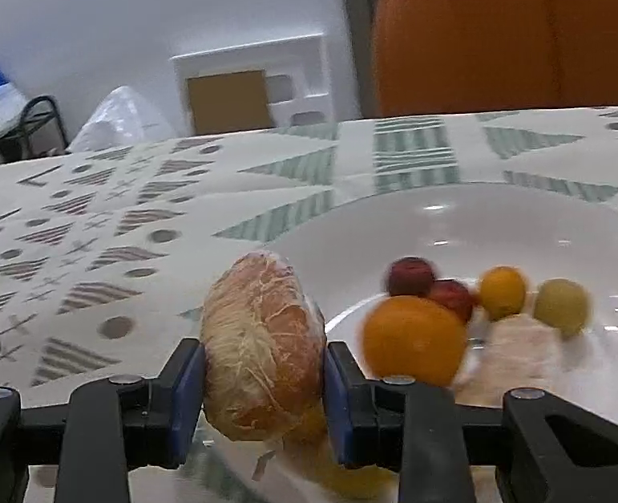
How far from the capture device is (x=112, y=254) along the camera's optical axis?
0.38 meters

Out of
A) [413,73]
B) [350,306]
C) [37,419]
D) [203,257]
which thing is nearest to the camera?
[37,419]

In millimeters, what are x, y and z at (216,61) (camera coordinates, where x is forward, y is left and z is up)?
(1695, 269, 561)

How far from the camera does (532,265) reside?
10.84 inches

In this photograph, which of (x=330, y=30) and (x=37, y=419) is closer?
(x=37, y=419)

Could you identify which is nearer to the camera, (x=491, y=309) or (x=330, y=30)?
(x=491, y=309)

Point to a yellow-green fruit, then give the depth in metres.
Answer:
(563, 307), 0.237 metres

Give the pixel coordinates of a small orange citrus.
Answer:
(503, 291)

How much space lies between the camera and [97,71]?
1.80 m

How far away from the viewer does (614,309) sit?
0.24 m

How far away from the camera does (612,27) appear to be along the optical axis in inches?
25.56

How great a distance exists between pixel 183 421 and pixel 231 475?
13.5 centimetres

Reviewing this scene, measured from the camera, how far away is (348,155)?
44.3 cm

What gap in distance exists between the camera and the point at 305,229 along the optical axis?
30.1cm

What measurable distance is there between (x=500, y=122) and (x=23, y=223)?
1.302ft

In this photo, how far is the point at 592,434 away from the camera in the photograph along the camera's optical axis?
0.257 ft

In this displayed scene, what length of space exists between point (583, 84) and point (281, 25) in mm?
1140

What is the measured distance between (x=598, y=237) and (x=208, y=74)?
1.60 meters

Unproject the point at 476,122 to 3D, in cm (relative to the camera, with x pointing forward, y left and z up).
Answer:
(46.9, -13.8, 10.3)
